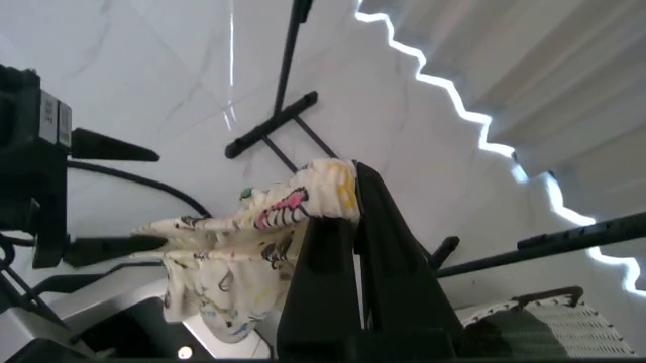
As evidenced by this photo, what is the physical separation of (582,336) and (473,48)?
94.9 cm

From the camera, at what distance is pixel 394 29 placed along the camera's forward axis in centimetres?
134.7

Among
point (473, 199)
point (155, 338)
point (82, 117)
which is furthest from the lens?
point (473, 199)

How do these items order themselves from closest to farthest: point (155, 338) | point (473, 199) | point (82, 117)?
point (155, 338), point (82, 117), point (473, 199)

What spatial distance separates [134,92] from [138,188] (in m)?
0.339

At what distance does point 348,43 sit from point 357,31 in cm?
7.9

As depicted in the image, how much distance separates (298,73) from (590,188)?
1.121 m

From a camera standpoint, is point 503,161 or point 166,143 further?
point 503,161

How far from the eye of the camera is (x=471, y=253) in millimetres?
1144

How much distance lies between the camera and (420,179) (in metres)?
1.207

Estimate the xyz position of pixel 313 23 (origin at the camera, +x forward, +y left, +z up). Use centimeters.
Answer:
(134.3, 3.3, 64.9)

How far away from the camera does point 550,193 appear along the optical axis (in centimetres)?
126.5

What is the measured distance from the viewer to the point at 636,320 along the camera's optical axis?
1.172 metres

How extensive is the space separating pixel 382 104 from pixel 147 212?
2.990 ft

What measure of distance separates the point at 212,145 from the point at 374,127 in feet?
1.953

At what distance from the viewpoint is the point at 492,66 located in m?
1.143

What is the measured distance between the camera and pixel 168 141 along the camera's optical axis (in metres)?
1.038

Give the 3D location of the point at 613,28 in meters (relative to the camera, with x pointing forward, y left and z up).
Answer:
(0.816, -0.742, 0.385)

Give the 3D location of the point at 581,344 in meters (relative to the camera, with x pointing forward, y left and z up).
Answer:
(0.722, -0.589, -0.373)

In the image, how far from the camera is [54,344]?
0.390 m

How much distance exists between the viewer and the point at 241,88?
116.9 cm

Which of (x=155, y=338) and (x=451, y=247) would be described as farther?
(x=451, y=247)

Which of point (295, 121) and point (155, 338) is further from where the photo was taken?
point (295, 121)
